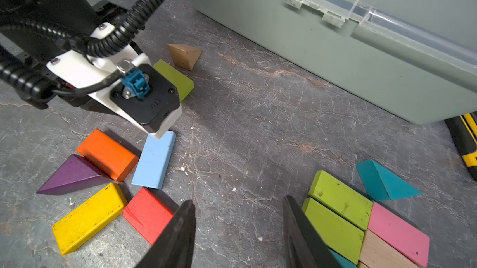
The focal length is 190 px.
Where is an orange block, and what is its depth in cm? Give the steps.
Position in the image: (102, 151)
Edges: (86, 138), (130, 171)
Size in pixels = √((130 - 86)² + (171 - 138)²) = 55 px
True size ≈ 6.3 cm
Depth = focal length · true size / size in pixels = 190 · 6.3 / 55 = 21.8 cm
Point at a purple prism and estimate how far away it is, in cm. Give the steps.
Position in the image: (76, 176)
Edges: (67, 158), (75, 191)
Size in pixels = √((75 - 67)² + (191 - 158)²) = 34 px
True size ≈ 3.4 cm
Depth = focal length · true size / size in pixels = 190 · 3.4 / 34 = 19.0 cm
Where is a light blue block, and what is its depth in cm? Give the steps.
Position in the image: (149, 176)
Edges: (141, 154), (168, 162)
Size in pixels = √((168 - 141)² + (162 - 154)²) = 28 px
True size ≈ 3.2 cm
Depth = focal length · true size / size in pixels = 190 · 3.2 / 28 = 21.7 cm
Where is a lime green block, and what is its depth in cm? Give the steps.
Position in the image: (330, 191)
Edges: (334, 211), (350, 187)
Size in pixels = √((350 - 334)² + (211 - 187)²) = 29 px
True size ≈ 3.1 cm
Depth = focal length · true size / size in pixels = 190 · 3.1 / 29 = 20.3 cm
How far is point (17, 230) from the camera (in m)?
0.187
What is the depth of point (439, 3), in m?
0.158
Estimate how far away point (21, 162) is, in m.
0.213
